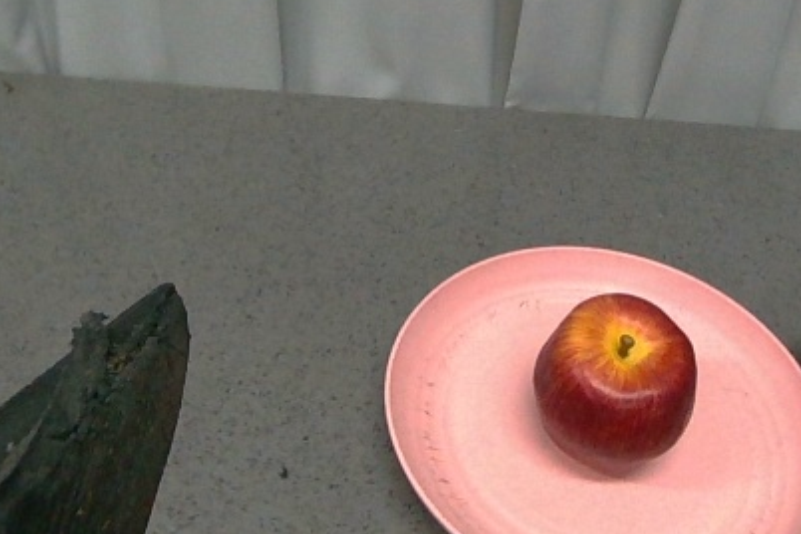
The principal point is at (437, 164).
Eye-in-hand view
Q1. Using the camera axes x right, y down, z forward, what are the x, y, z coordinates of the apple in m?
A1. (0.082, 0.099, 0.370)

